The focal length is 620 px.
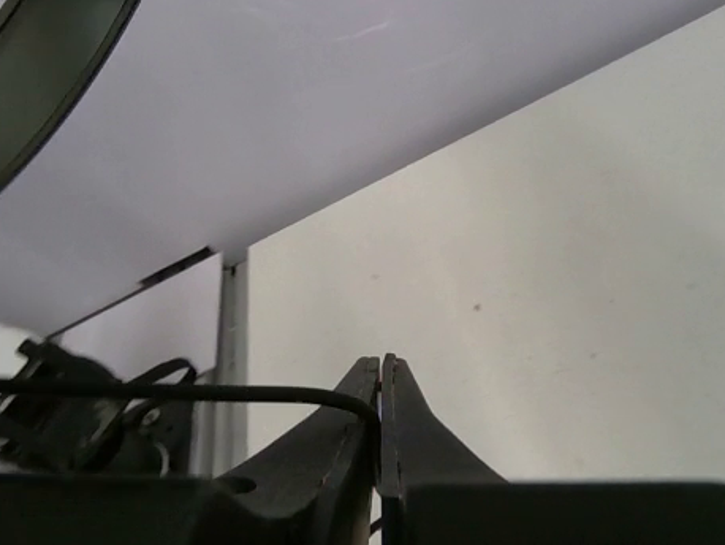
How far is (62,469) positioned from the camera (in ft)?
1.315

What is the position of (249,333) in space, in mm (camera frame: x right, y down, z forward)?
(-107, 58, 597)

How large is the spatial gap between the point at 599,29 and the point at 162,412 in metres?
0.580

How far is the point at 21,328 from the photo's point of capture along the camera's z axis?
77.4 centimetres

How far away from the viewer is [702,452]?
1.048ft

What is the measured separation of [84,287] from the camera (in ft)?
2.473

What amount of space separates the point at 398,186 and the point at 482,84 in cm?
14.2

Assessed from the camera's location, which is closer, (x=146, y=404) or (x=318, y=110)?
(x=146, y=404)

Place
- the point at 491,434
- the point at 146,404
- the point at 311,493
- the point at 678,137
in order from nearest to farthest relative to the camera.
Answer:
the point at 311,493
the point at 491,434
the point at 678,137
the point at 146,404

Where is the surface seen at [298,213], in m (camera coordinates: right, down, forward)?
(-0.073, -0.068, 0.730)

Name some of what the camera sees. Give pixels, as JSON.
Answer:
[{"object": "thin black cable", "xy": [138, 390]}]

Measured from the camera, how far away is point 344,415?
0.342 feet

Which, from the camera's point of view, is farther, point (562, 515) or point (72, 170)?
point (72, 170)

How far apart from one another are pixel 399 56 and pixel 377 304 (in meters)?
0.269

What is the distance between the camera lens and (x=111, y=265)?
74.0cm

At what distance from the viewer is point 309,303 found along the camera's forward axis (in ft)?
1.927

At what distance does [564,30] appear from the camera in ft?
2.120

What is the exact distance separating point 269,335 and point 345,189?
0.218 m
